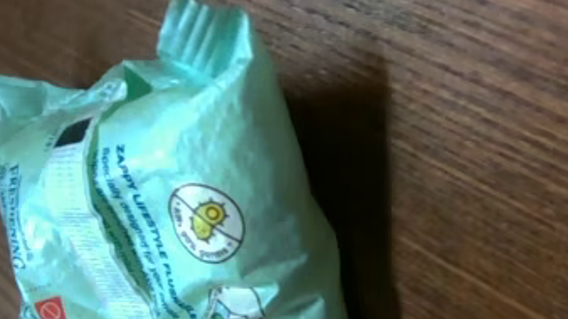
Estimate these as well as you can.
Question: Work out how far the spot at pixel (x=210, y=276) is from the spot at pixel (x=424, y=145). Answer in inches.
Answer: 1.6

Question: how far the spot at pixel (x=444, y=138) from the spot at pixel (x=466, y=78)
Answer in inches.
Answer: 0.4

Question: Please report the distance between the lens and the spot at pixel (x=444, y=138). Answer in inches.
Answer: 3.5

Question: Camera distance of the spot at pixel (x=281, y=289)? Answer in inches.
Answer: 3.1

